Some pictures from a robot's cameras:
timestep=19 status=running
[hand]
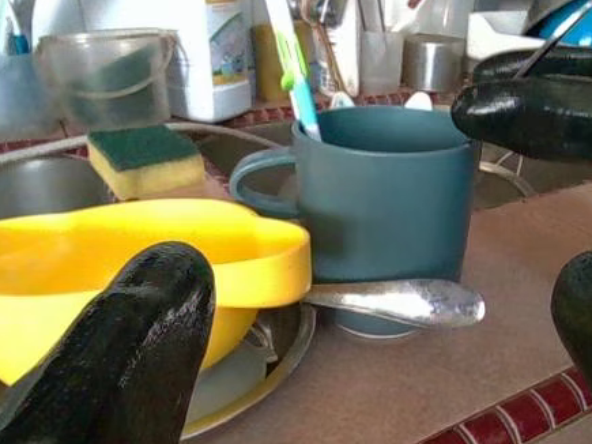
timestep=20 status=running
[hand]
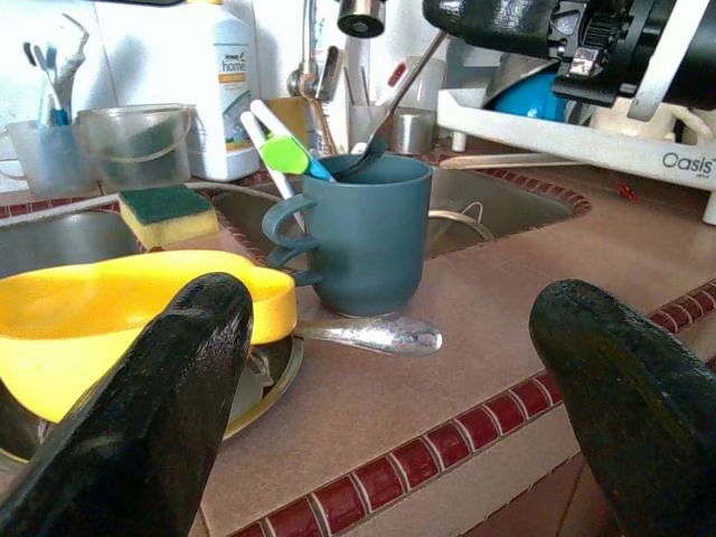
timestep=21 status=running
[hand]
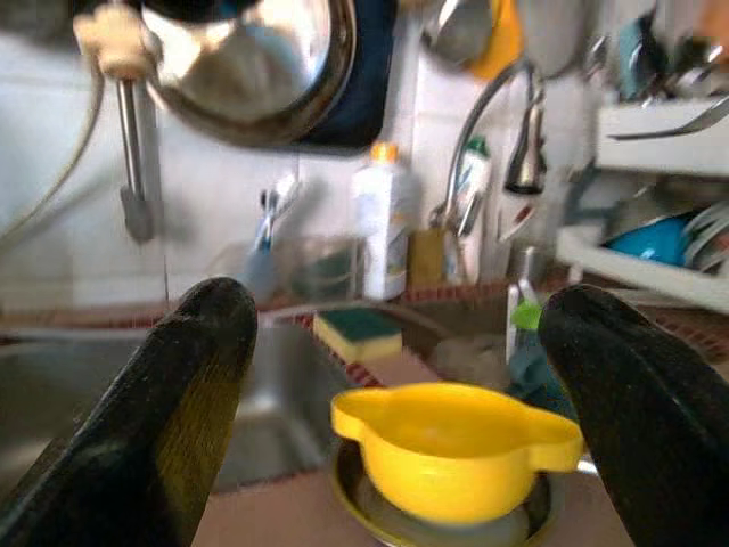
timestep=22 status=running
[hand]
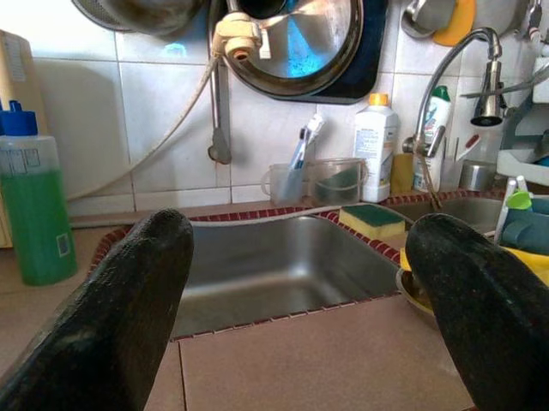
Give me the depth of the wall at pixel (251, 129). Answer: 0.697 m
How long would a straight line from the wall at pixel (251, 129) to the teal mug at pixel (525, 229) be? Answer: 0.486 m
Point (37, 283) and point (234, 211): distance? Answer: 0.347 m
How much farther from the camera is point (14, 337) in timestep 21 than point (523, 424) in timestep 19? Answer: 0.299 m
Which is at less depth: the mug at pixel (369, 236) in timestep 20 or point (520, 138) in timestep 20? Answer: the mug at pixel (369, 236) in timestep 20
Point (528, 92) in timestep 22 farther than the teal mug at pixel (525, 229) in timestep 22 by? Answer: 0.447 m
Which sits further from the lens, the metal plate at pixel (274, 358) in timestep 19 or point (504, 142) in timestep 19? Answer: the metal plate at pixel (274, 358) in timestep 19
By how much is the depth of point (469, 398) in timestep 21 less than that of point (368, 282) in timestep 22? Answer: 0.230 m
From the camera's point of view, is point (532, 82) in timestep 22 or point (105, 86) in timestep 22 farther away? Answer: point (532, 82) in timestep 22
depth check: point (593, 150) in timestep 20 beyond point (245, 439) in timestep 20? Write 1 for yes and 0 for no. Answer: 1
